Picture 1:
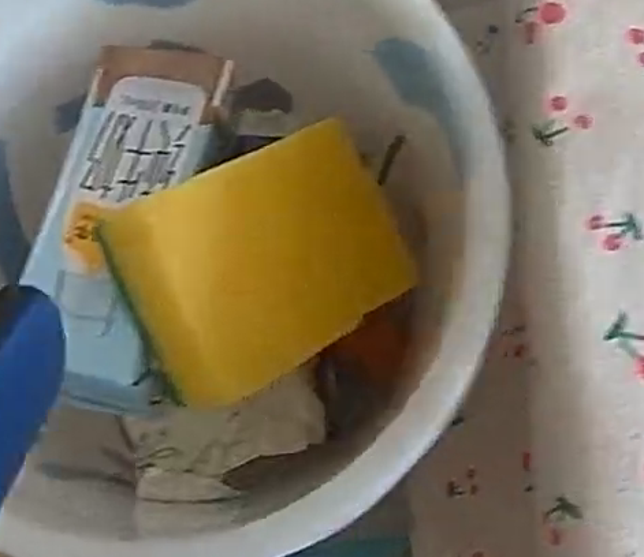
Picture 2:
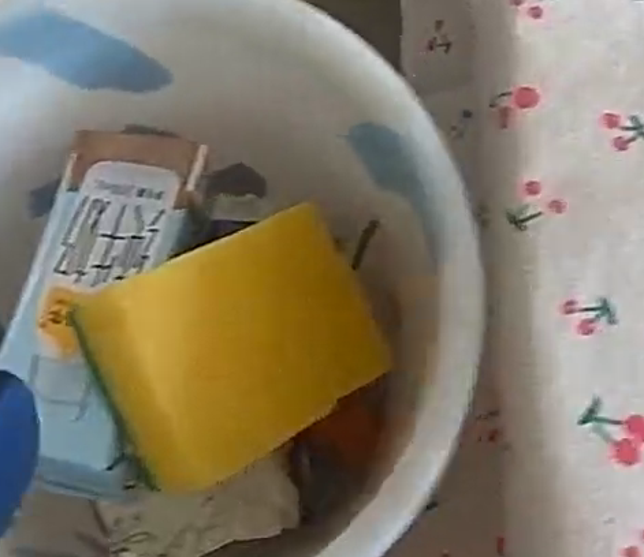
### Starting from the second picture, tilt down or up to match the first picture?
Down.

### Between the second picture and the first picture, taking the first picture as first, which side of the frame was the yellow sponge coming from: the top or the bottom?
The top.

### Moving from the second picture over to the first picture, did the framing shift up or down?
Down.

